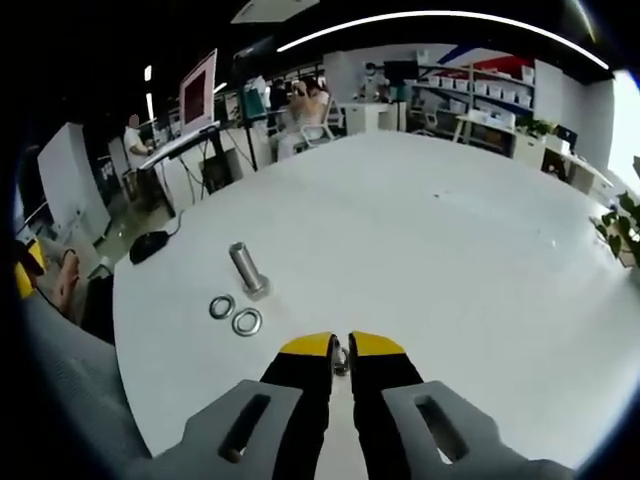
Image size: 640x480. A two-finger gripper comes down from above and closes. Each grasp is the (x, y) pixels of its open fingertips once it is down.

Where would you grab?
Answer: [[231, 278], [263, 261]]

